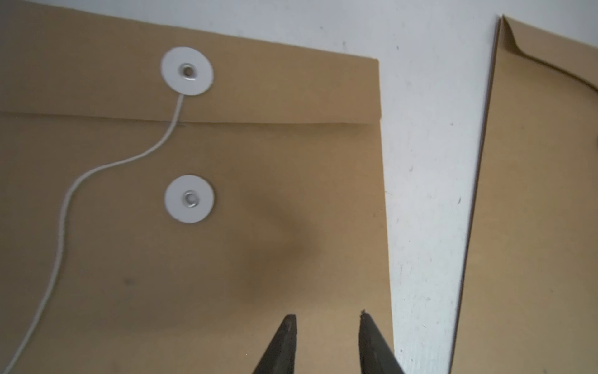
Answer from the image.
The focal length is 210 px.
### What three-part shift, in the hand's frame, reaches the white disc at <190, 192>?
Left: 0.072 meters, up: 0.039 meters and forward: 0.044 meters

### How far ahead of your fingertips is the brown paper at <173, 296>, counting only the way the gripper faces?
Approximately 0.018 meters

### What left-right shift would put the TCP in line with the brown paper at <173, 296>?
Left: 0.080 meters

